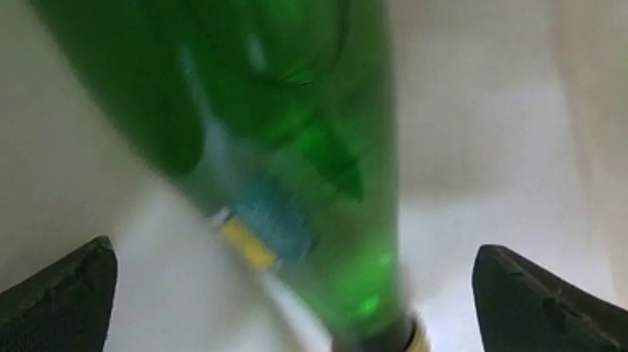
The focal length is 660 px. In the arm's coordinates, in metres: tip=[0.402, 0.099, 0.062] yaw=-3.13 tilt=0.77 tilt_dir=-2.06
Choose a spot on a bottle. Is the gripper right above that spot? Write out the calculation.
Bottle: at (266, 130)
Where the gripper would land: (294, 256)
Offset right in the picture ≈ -0.011 m
Offset up in the picture ≈ 0.031 m
Picture right, in the arm's axes = (cos(yaw), sin(yaw)) = (cos(-3.13), sin(-3.13)) = (-1.000, -0.012)
Picture up, in the arm's axes = (-sin(yaw), cos(yaw)) = (0.012, -1.000)
Move = offset right × picture right + offset up × picture up = -0.011 × (-1.000, -0.012) + 0.031 × (0.012, -1.000) = (0.011, -0.031) m
Target = tip + move = (0.402, 0.099) + (0.011, -0.031) = (0.413, 0.068) m
Length of the move = √(0.011² + (-0.031)²) = 0.033 m
Lined up (within 0.02 m)? 0.033 ≥ 0.02, so no
